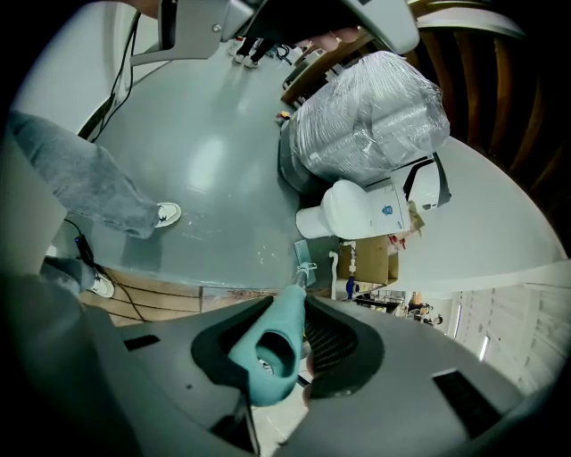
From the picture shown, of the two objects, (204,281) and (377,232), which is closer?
(204,281)

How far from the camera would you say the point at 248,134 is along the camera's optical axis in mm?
1041

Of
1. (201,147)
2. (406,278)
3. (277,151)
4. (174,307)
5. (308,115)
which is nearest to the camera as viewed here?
(174,307)

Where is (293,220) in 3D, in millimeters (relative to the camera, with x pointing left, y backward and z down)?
(-68, -1215, -73)

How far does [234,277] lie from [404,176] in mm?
1779

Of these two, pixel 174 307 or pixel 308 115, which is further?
pixel 308 115

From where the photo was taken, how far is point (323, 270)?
4.485 ft

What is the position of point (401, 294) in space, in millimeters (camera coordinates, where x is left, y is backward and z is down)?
(-2824, -2543, 1607)

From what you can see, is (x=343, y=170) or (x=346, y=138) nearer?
(x=346, y=138)

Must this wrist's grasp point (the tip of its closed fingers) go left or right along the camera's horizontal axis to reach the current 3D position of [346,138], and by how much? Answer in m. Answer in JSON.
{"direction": "right", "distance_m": 0.392}

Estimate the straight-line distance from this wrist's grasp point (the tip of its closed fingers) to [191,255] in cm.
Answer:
81.6

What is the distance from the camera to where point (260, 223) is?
1.003 m

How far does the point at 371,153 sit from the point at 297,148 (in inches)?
21.56

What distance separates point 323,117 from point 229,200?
0.882 m

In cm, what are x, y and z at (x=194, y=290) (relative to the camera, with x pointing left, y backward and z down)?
(60.3, -74.5, 40.5)

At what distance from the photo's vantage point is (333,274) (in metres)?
1.426

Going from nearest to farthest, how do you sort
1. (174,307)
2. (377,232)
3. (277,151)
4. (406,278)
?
(174,307) < (377,232) < (277,151) < (406,278)

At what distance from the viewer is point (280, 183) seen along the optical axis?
1.180 meters

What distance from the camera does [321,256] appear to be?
54.18 inches

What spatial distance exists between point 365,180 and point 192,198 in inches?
54.61

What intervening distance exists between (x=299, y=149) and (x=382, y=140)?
58.9cm

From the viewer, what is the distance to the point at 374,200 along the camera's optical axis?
1078 mm

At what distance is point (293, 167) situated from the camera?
1036 millimetres

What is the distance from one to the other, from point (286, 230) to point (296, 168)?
20.63 inches

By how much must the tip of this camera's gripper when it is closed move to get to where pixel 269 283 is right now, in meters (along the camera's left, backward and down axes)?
(0.119, -0.873, 0.360)

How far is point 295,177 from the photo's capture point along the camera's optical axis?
1.089 meters

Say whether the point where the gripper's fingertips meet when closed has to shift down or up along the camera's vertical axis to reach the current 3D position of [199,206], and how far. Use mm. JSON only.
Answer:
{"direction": "up", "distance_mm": 194}
